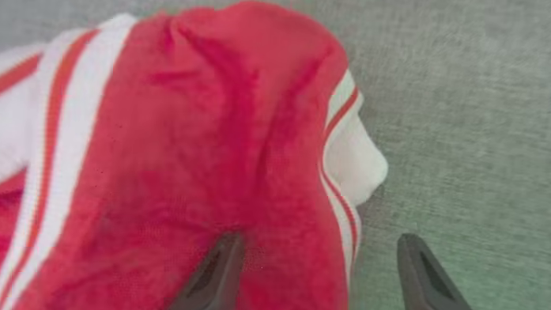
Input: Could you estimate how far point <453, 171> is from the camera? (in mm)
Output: 118 mm
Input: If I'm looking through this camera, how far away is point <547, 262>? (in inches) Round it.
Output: 4 in
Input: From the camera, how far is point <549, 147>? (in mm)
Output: 113 mm
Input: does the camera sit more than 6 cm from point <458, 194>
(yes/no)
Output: yes
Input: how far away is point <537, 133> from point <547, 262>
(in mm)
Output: 40 mm
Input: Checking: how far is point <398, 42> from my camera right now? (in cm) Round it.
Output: 13 cm
